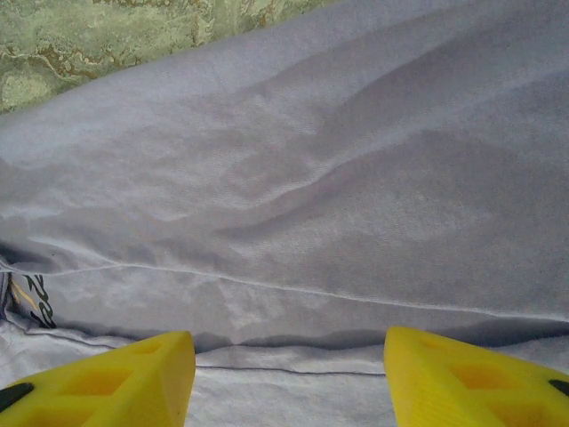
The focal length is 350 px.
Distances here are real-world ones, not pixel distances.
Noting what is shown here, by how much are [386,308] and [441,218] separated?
0.05m

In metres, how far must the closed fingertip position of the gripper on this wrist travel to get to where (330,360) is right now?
0.09

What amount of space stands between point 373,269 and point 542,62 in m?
0.10

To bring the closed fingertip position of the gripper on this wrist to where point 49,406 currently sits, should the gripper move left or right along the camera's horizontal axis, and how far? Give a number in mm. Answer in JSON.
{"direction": "left", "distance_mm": 41}

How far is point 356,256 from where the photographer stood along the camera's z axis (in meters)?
0.15

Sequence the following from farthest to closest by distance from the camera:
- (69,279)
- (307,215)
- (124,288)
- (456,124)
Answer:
(69,279) → (124,288) → (307,215) → (456,124)

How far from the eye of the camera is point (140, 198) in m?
0.20

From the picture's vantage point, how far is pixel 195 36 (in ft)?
0.54

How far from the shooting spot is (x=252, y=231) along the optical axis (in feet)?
0.57

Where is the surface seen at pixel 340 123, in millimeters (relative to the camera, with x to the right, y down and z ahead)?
(23, -38, 145)

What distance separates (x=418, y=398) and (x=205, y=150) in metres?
0.14

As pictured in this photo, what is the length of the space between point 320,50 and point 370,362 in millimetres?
141

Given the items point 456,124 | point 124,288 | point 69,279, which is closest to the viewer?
point 456,124

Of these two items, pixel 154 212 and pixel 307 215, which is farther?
pixel 154 212

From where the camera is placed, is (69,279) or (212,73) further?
(69,279)

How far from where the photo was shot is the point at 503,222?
0.418 feet

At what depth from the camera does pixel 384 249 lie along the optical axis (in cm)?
14.9

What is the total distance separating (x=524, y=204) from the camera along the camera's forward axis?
124 millimetres

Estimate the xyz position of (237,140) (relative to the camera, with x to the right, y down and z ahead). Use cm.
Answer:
(-2.3, -3.5, 16.8)

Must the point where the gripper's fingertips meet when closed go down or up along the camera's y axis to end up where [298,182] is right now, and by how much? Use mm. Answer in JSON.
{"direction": "up", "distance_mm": 50}

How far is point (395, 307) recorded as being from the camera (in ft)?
0.50

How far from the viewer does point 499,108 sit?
0.12 m

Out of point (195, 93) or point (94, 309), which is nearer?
point (195, 93)

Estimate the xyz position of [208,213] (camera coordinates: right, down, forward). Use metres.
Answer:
(-0.041, 0.000, 0.184)

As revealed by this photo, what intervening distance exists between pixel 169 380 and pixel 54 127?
211 millimetres

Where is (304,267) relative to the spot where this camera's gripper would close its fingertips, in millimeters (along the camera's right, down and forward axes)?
(8, -10, 73)

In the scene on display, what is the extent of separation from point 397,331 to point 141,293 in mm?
180
